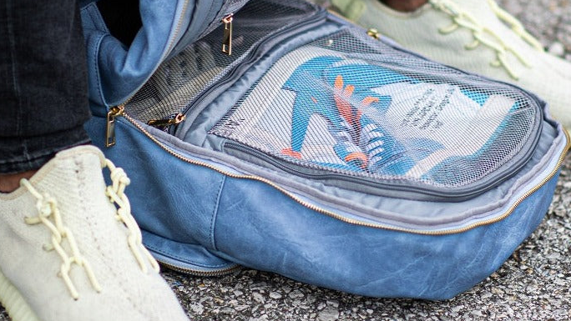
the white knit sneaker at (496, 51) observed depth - 1.45 meters
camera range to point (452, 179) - 1.25 meters
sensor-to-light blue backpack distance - 1.32 meters
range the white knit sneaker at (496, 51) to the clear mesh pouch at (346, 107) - 0.21 meters
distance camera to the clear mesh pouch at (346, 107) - 1.30 meters
